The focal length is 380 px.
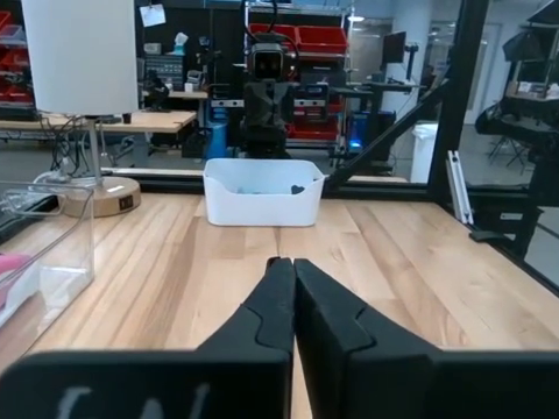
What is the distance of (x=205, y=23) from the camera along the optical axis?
462.1cm

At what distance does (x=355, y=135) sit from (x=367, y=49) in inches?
40.11

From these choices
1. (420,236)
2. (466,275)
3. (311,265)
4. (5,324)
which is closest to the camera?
(311,265)

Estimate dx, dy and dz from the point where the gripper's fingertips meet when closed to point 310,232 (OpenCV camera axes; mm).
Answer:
(44, 16, 500)

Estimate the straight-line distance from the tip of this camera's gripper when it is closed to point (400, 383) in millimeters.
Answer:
67

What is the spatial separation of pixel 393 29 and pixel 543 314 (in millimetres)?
4594

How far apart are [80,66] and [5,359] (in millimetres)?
411

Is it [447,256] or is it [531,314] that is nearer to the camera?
[531,314]

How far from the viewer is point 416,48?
156.96 inches

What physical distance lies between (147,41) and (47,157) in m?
2.106

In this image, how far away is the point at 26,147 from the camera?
3.906 m

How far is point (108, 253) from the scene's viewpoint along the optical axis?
50.3 cm

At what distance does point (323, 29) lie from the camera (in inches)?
177.72

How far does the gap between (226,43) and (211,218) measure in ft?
14.959

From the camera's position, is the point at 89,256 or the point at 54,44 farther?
the point at 54,44

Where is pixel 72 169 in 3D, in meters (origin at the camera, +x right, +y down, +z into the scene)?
(-0.409, -0.080, 0.723)

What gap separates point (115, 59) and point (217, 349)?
0.613 m

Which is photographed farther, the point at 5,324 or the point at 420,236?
the point at 420,236

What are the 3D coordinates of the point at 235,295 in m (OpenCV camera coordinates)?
(-0.050, 0.098, 0.428)

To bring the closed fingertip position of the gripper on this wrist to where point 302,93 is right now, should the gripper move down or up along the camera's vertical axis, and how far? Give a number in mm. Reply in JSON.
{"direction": "up", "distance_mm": 201}

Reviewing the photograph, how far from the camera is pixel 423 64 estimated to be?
4.010m

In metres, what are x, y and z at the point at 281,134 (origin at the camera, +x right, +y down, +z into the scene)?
(0.002, -0.141, 0.713)

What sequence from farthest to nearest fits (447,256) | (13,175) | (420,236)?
(13,175)
(420,236)
(447,256)

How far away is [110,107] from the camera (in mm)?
575

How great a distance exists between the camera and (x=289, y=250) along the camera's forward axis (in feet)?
1.779

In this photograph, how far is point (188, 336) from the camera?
357 mm

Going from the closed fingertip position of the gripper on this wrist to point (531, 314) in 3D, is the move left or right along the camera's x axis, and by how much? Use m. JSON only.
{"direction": "right", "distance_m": 0.276}
